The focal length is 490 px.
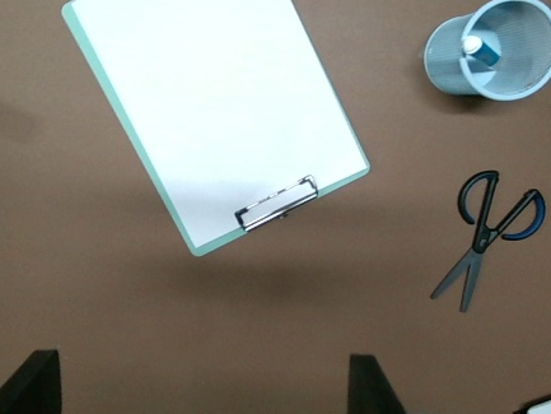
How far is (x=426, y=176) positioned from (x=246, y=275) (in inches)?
9.03

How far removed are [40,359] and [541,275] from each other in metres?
0.58

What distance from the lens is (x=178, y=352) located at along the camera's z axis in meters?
0.58

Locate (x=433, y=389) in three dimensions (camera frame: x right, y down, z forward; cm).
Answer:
(18.5, 21.5, 60.2)

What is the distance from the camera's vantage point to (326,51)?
1.714 feet

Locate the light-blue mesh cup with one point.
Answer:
(524, 70)

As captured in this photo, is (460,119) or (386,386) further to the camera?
(460,119)

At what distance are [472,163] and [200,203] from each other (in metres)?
0.30

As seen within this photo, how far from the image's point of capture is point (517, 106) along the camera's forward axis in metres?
0.54

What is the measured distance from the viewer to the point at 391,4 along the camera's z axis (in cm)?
51.7

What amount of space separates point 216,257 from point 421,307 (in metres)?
0.24

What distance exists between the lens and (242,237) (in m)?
0.56

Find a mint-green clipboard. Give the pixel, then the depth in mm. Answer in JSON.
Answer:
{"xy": [213, 70], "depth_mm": 518}

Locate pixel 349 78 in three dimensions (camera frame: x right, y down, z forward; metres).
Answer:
(0.078, -0.138, 0.529)

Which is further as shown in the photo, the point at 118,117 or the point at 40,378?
the point at 118,117

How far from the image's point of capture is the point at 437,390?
60.3 centimetres

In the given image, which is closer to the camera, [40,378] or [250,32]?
[40,378]

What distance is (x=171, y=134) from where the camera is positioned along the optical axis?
52.9cm

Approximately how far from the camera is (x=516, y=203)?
56.3cm
